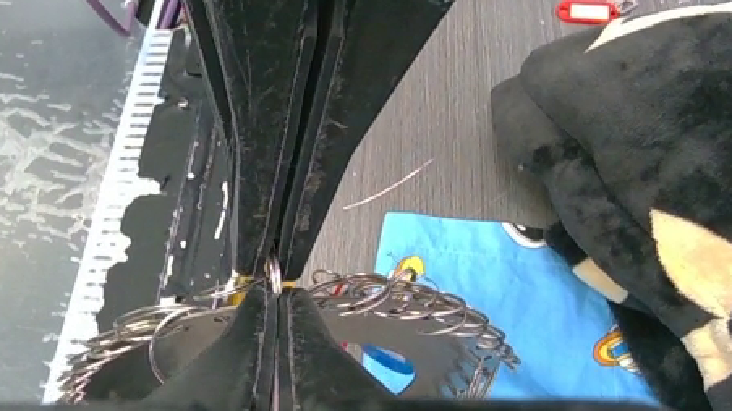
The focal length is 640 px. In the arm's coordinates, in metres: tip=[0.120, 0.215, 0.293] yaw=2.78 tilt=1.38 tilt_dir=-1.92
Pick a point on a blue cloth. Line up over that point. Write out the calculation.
Blue cloth: pixel (557, 322)
Spot straight below the gripper: (278, 300)
Error right in the picture ≈ 0.163 m
Error up in the picture ≈ 0.088 m (measured parallel to the ground, though from here the point appears below the landing spot)
Picture right, in the arm's axes = (cos(yaw), sin(yaw)) = (cos(2.78), sin(2.78)) = (-0.935, 0.354)
Picture up, in the arm's axes = (-sin(yaw), cos(yaw)) = (-0.354, -0.935)
Move = error right × picture right + error up × picture up = 0.163 × (-0.935, 0.354) + 0.088 × (-0.354, -0.935) = (-0.184, -0.025) m
Target = tip + move = (0.120, 0.215) + (-0.184, -0.025) = (-0.064, 0.190) m
Distance to move = √((-0.184)² + (-0.025)²) = 0.186 m
Already lined up (within 0.02 m)? 0.186 ≥ 0.02, so no
